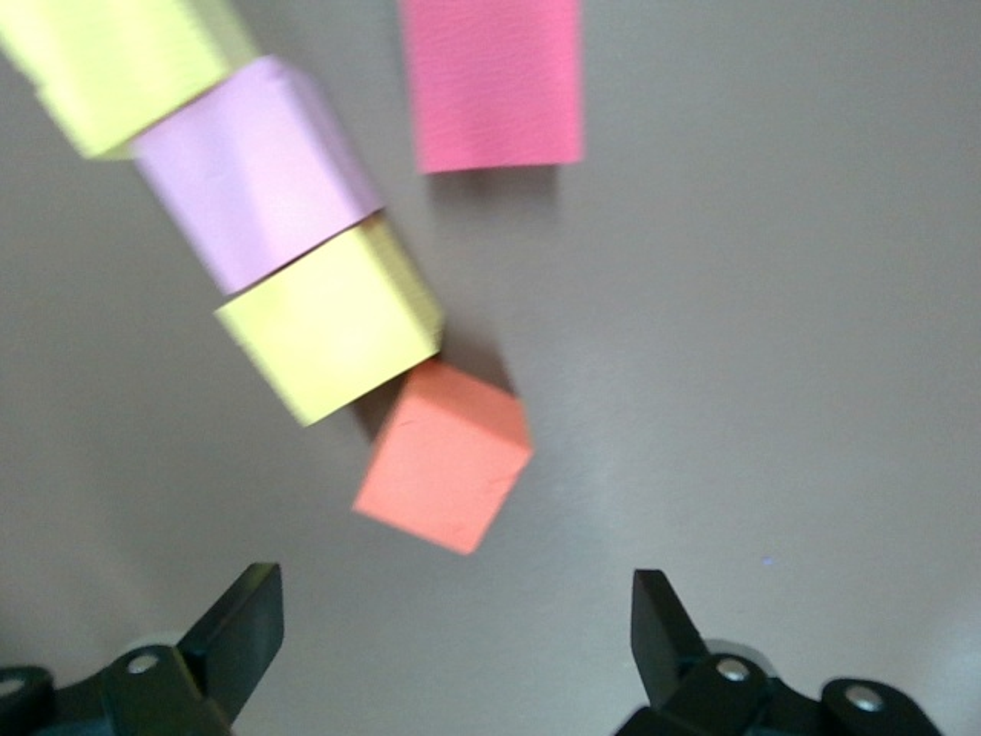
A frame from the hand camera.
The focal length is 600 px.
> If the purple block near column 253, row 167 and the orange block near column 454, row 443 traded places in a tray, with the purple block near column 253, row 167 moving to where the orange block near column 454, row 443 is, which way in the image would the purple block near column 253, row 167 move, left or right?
right
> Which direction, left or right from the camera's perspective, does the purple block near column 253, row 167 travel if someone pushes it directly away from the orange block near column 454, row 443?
left
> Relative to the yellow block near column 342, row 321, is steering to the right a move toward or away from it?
away from
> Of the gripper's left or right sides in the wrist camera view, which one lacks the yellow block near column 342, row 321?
right
